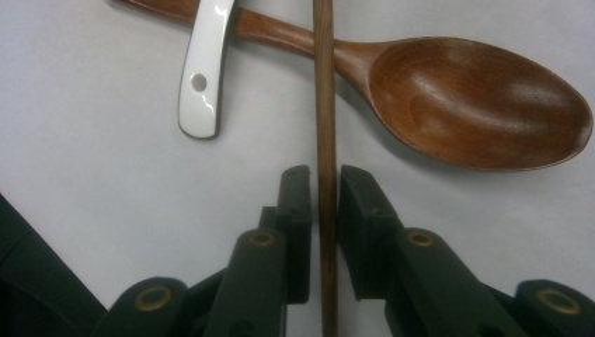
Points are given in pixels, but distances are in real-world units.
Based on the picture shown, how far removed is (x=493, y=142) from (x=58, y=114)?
16.8 cm

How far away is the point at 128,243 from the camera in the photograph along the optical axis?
0.402 ft

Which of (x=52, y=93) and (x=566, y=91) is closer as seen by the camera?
(x=566, y=91)

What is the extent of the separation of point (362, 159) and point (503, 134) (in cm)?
4.4

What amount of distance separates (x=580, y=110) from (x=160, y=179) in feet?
0.468

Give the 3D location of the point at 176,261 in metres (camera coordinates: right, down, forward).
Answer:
(-0.047, 0.037, 0.119)

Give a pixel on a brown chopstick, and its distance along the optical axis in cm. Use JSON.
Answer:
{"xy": [324, 106], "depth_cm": 8.3}

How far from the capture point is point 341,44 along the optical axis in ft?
0.344

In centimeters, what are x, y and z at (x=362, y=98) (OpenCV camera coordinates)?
(2.2, -2.4, 10.3)

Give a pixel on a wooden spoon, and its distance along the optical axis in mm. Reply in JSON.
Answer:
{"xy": [476, 106], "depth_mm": 94}

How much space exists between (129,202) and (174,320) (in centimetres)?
8.9

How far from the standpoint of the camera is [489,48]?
3.74 inches

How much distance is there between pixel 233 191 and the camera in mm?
119

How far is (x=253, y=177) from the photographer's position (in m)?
0.118

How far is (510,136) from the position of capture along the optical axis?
0.304 feet

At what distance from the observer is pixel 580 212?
4.01 inches

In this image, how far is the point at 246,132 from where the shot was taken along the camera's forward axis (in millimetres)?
120

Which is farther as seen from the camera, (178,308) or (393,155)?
(393,155)
